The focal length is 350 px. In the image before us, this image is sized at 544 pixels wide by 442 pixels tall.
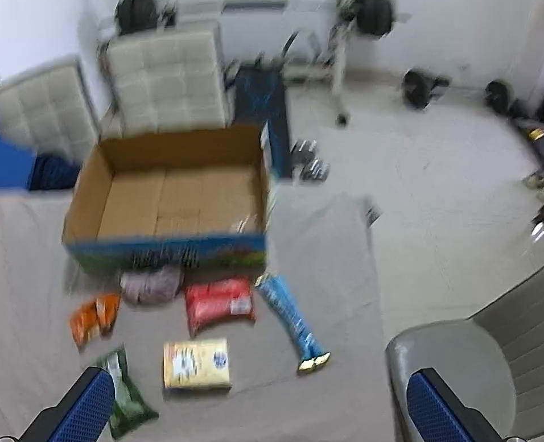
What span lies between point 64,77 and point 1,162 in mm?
337

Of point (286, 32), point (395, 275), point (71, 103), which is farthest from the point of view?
point (286, 32)

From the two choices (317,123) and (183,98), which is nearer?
(183,98)

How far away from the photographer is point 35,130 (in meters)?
1.012

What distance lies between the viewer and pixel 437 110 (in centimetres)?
234.2

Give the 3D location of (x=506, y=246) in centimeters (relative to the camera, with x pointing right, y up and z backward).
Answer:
(131.6, -9.7, -164.4)

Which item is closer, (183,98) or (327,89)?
(183,98)

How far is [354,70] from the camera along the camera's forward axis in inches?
87.84

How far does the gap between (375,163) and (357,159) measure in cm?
10.5

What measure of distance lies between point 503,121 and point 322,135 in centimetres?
169.1

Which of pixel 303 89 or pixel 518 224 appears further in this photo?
pixel 303 89

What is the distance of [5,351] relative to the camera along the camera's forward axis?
0.579 meters

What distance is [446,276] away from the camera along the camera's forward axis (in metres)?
1.525

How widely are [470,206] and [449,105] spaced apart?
1028 mm

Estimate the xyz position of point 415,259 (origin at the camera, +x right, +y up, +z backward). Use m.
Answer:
(0.684, -0.170, -1.571)

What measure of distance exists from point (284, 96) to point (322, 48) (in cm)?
47.8

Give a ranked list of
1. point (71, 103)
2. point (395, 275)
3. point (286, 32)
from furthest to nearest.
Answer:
point (286, 32) → point (395, 275) → point (71, 103)

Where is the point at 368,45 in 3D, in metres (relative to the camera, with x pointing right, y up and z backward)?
(0.634, 1.186, -2.062)

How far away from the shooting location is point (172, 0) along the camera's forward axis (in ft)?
5.728

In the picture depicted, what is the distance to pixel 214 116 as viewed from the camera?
1207 mm

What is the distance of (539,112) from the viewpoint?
2.294 meters

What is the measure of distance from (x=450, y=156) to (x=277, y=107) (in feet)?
3.709

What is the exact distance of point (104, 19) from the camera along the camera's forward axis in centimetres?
166.4
